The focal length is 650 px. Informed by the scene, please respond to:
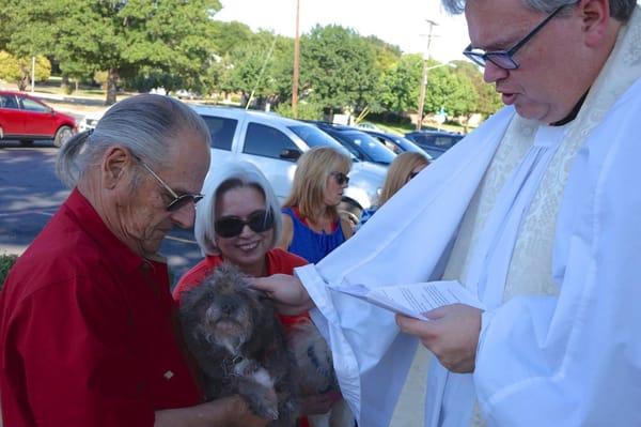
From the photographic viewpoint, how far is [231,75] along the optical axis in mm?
56000

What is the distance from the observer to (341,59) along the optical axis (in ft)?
173

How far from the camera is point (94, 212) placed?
5.99 feet

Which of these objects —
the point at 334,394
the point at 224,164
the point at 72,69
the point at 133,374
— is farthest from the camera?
the point at 72,69

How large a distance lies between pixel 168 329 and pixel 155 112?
66cm

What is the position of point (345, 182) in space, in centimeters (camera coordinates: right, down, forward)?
(21, -26, 542)

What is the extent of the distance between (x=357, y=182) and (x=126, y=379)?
31.0 feet

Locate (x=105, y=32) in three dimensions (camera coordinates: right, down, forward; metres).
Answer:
(-13.09, -10.98, 39.31)

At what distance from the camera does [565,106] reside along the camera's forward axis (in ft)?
6.08

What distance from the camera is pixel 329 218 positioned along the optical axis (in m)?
5.07

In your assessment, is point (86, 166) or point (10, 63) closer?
point (86, 166)

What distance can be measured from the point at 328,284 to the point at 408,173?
3684mm

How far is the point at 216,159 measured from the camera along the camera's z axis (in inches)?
408

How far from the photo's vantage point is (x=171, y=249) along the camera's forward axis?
31.2 ft

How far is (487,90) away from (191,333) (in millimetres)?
70781

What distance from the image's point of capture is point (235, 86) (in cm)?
5531

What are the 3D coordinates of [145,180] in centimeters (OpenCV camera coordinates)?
(-51, -10, 187)

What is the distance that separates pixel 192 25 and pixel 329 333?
4255cm

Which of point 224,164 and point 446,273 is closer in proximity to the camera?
point 446,273

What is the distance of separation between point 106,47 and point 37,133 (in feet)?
67.0

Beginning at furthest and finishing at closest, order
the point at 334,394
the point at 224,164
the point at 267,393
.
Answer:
the point at 224,164, the point at 334,394, the point at 267,393

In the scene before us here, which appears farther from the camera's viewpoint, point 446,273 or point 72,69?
point 72,69

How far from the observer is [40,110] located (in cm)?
2148
